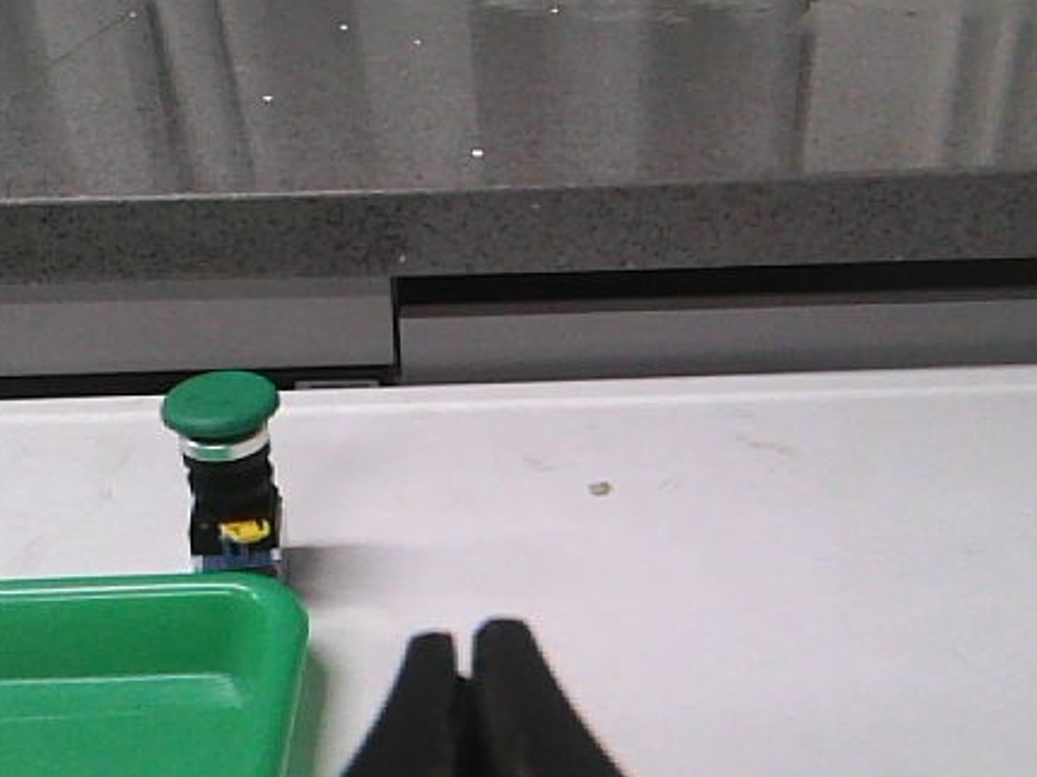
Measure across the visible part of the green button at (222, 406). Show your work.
Actual size ≈ 3.7 cm
Edge pixels: (162, 406), (276, 406)
Size in pixels = 276 − 162 = 114 px
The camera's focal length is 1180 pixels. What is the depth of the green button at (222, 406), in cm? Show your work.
Depth = focal length × actual size ÷ size in pixels = 1180 × 3.7 ÷ 114 = 38.3 cm
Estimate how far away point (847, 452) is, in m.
0.496
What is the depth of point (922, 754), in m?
0.348
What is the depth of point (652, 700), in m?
0.372
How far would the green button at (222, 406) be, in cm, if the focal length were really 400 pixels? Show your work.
Depth = focal length × actual size ÷ size in pixels = 400 × 3.7 ÷ 114 = 13.0 cm
